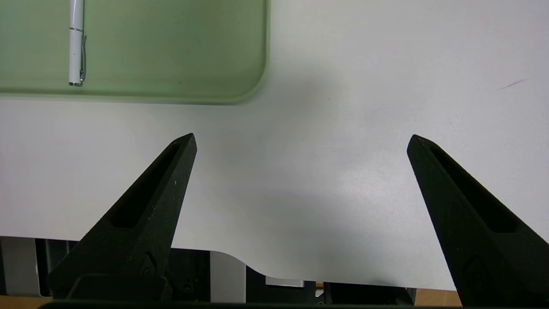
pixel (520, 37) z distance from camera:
226 mm.
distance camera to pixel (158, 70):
246 mm.
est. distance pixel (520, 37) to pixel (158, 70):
304 mm.
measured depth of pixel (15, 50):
251 mm.
